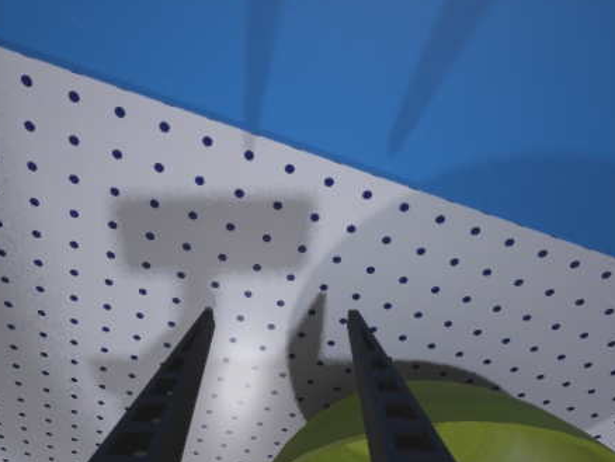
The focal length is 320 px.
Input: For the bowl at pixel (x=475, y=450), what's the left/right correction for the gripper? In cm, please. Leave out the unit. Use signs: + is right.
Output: 10.1
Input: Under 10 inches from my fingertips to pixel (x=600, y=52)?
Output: yes
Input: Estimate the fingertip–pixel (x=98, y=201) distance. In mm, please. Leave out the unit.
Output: 79
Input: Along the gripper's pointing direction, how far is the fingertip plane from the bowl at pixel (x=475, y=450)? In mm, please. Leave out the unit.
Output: 20
